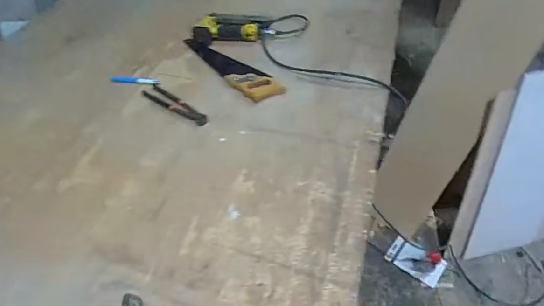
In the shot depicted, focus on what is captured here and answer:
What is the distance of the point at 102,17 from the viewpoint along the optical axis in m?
1.355

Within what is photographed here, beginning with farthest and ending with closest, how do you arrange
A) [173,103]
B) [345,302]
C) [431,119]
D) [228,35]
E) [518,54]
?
[431,119]
[518,54]
[228,35]
[173,103]
[345,302]

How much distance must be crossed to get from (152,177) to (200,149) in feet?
0.408

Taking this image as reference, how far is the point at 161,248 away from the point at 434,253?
119.6 cm

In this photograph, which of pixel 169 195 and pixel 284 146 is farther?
pixel 284 146

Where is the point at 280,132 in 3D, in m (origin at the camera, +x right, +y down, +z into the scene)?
(0.020, -0.051, 0.909)

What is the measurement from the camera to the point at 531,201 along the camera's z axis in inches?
59.61

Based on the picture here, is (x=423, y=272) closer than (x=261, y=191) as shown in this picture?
No

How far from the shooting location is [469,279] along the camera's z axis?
4.785 ft

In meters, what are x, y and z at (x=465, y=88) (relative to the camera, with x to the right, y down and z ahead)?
(0.777, -0.260, 1.499)

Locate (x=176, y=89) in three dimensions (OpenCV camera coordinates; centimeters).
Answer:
(-26.0, -17.4, 101.8)

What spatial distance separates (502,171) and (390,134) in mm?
472

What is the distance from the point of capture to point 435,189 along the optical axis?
1.622m

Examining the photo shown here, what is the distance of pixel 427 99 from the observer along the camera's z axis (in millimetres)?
1599

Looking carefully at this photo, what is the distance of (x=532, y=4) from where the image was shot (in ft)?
4.359

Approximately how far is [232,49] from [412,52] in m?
1.738

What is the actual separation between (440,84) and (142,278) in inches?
54.43

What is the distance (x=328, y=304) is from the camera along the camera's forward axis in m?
0.625

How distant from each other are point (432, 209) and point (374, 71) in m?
0.872

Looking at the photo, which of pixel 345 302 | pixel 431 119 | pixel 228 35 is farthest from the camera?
pixel 431 119

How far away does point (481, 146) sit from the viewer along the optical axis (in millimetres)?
1259

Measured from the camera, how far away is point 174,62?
1.117 m

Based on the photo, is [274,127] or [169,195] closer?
[169,195]
